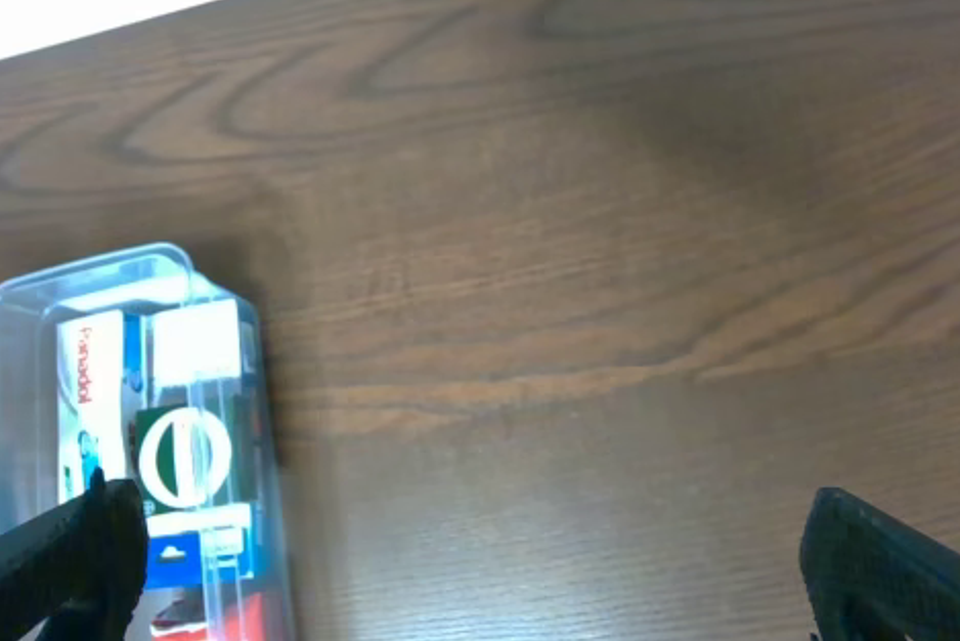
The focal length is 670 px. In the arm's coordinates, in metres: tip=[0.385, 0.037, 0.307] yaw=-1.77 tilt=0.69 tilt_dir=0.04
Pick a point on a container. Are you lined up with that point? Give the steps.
Container: pixel (121, 390)
Where the gripper would land if lowered straight down: (575, 477)
Gap right in the image ≈ -0.263 m
Gap up in the image ≈ 0.048 m
Image right, in the arm's axes = (cos(yaw), sin(yaw)) = (cos(-1.77), sin(-1.77)) = (-0.198, -0.980)
Image up, in the arm's axes = (-sin(yaw), cos(yaw)) = (0.980, -0.198)
Move = gap right · image right + gap up · image up = -0.263 · (-0.198, -0.980) + 0.048 · (0.980, -0.198) = (0.099, 0.248) m
Goal = tip + move = (0.385, 0.037) + (0.099, 0.248) = (0.484, 0.285) m
Length of the move = √(0.099² + 0.248²) = 0.267 m
Lined up (within 0.02 m)? 0.267 ≥ 0.02, so no
